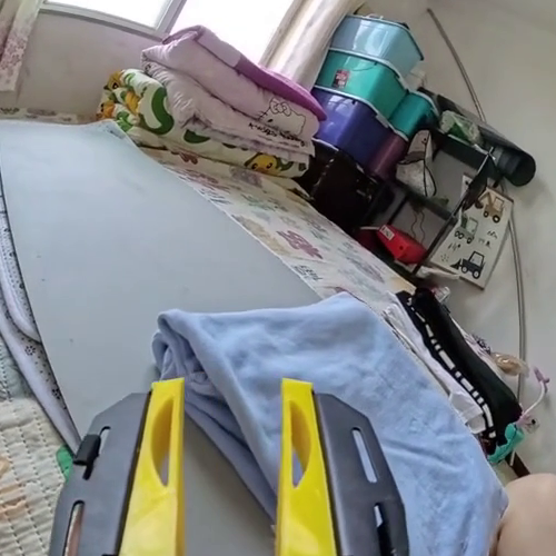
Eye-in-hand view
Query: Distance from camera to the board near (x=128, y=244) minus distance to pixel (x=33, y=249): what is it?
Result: 4.3 inches
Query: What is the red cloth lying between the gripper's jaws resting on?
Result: The cloth by the gripper's jaws is actually light blue, not red, and it rests on a flat grey surface.
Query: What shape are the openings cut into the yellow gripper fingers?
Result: The openings are elongated and rounded, like narrow ovals.
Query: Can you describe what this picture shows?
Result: A gripper with yellow and black jaws is held over a soft cloth on a smooth grey surface in a room with folded bedding, stacked plastic bins and a bright window.
